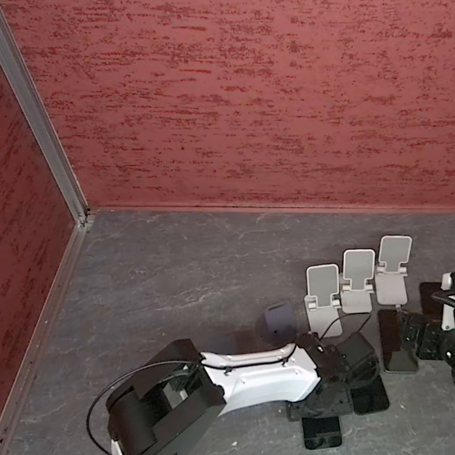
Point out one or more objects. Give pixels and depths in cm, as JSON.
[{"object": "black phone tilted back", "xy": [379, 399], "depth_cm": 90.4}, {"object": "black phone on left stand", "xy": [387, 343], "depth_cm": 98.0}, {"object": "grey round-base phone stand", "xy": [279, 319], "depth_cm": 95.5}]
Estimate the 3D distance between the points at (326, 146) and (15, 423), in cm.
86.3
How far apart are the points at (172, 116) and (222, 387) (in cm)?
72.3
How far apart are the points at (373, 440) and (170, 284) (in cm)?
55.3
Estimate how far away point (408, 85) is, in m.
0.980
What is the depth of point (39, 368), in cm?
97.4
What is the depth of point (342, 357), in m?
0.719
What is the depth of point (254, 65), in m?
0.945
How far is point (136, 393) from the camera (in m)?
0.509
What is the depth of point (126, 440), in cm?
49.8
